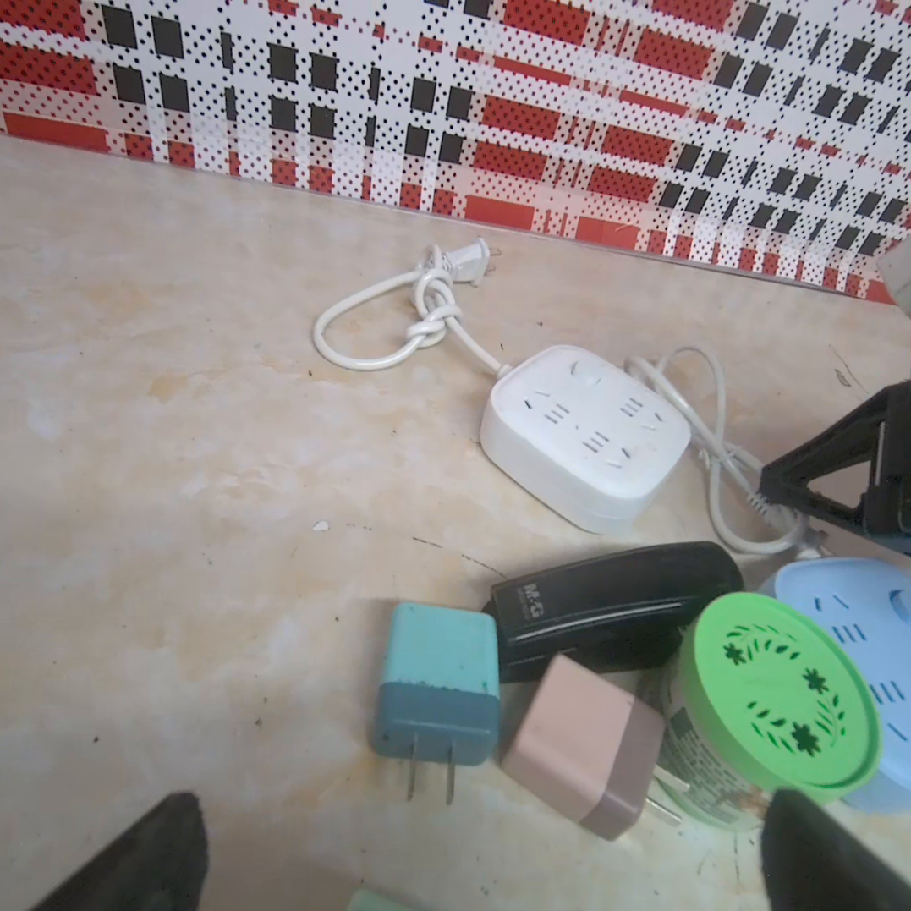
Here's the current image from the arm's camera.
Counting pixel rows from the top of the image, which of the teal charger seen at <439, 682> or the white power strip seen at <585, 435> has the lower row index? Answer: The white power strip
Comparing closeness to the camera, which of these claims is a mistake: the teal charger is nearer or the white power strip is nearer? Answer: The white power strip is nearer
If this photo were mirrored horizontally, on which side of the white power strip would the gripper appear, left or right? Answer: Right
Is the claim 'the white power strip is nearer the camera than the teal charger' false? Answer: Yes
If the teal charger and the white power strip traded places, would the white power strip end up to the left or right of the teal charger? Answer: Left
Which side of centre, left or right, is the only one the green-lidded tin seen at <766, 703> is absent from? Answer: Left
